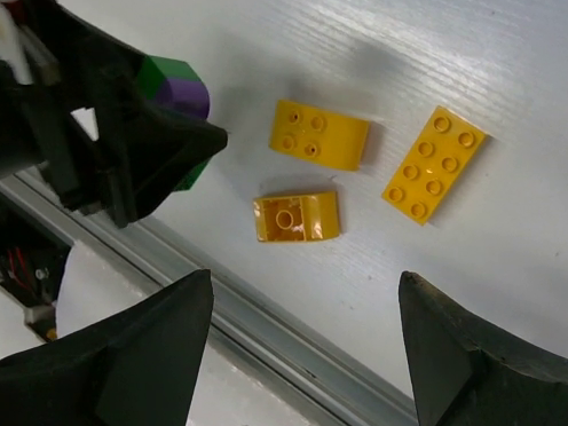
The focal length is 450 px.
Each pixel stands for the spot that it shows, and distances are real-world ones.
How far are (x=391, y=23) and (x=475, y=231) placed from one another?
0.137 meters

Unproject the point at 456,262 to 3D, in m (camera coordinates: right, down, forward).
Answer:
(0.107, 0.031, 0.271)

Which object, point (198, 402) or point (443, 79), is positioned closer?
point (443, 79)

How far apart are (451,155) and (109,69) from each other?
6.93 inches

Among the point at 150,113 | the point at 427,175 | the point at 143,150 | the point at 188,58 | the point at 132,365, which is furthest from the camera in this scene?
the point at 188,58

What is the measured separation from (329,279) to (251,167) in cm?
10.1

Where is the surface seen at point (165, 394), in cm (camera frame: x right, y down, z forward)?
(-2.8, 4.3, 10.8)

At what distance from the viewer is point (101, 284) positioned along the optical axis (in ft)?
1.426

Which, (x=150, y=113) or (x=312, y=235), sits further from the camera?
(x=312, y=235)

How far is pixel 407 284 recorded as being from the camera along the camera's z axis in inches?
5.24

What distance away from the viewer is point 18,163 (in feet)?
0.681

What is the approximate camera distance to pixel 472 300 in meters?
0.269

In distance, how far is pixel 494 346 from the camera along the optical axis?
8.1 cm

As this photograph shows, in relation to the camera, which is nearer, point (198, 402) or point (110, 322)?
point (110, 322)

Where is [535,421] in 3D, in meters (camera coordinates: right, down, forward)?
(0.031, 0.026, 0.052)

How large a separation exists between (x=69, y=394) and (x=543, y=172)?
25.1 centimetres

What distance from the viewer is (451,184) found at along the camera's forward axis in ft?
0.817

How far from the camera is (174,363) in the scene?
0.114 m

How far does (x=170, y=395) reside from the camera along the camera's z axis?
0.110 metres

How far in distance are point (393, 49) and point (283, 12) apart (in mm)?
83

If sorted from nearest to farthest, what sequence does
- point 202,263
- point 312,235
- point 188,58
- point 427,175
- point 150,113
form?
point 150,113 → point 427,175 → point 312,235 → point 188,58 → point 202,263

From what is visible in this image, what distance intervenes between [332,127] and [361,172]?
0.150ft

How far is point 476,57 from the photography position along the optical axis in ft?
0.819
